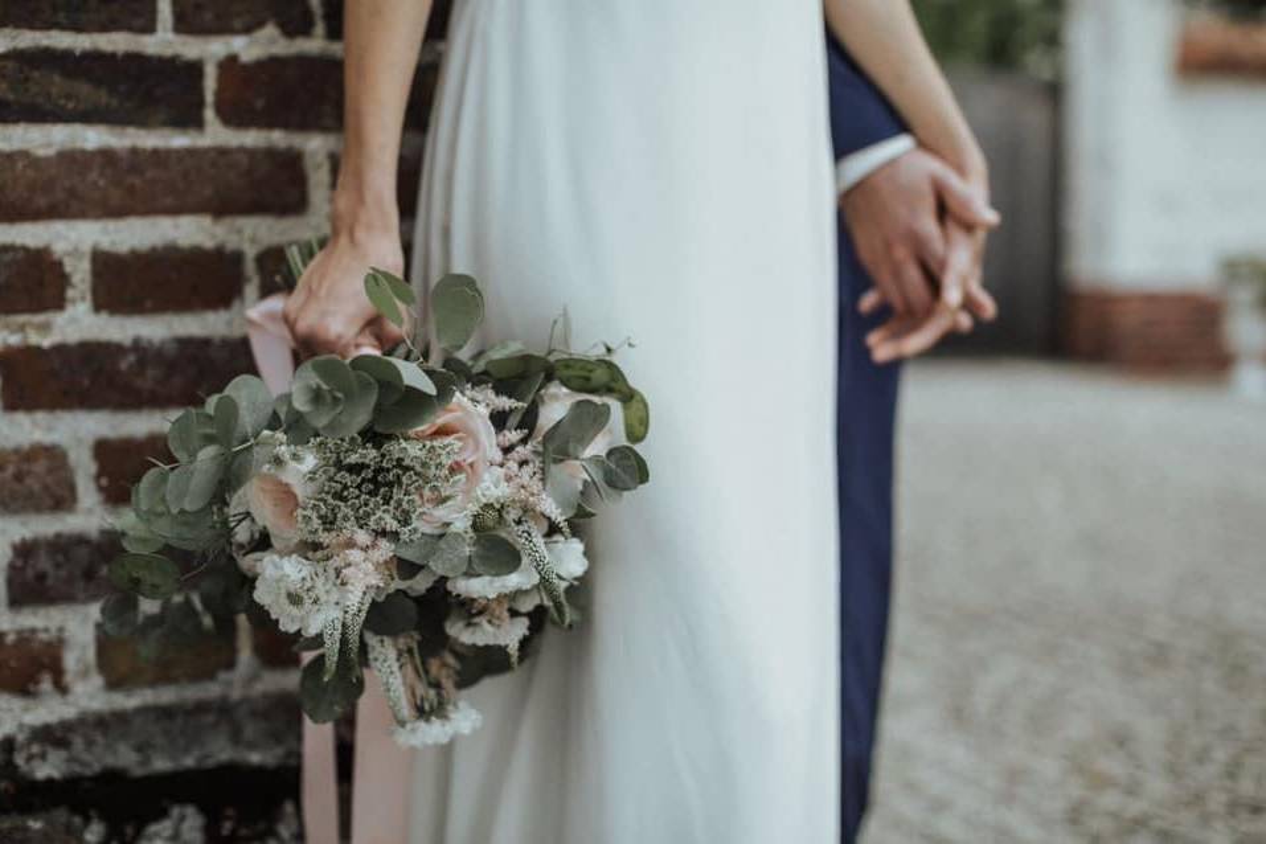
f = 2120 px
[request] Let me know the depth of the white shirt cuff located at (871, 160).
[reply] approx. 175.0 cm
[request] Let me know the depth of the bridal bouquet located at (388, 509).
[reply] approx. 134.8 cm
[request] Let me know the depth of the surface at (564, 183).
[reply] approx. 148.9 cm
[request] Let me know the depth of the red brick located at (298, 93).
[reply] approx. 164.0 cm
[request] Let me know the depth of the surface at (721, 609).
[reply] approx. 145.6 cm
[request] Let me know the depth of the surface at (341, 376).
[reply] approx. 133.0 cm
